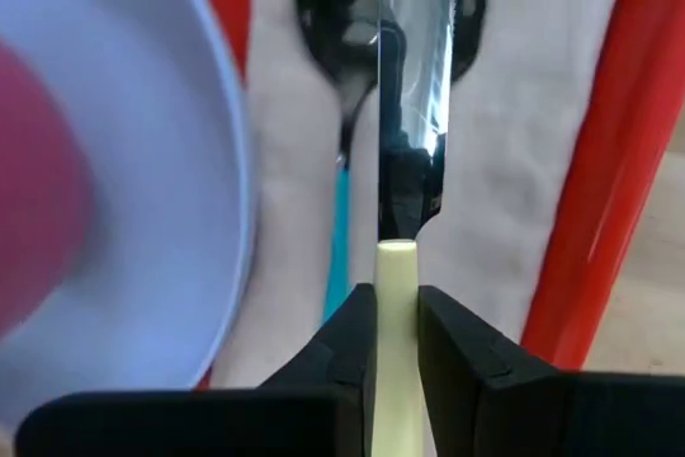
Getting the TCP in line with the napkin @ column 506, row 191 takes 4.3 cm right and 1.9 cm up.
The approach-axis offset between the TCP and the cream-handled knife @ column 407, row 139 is 1.0 cm.
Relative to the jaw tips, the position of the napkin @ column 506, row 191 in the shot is higher.
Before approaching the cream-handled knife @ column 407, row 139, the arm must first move 0.4 cm right and 4.1 cm up.
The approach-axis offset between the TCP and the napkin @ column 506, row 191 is 4.1 cm.
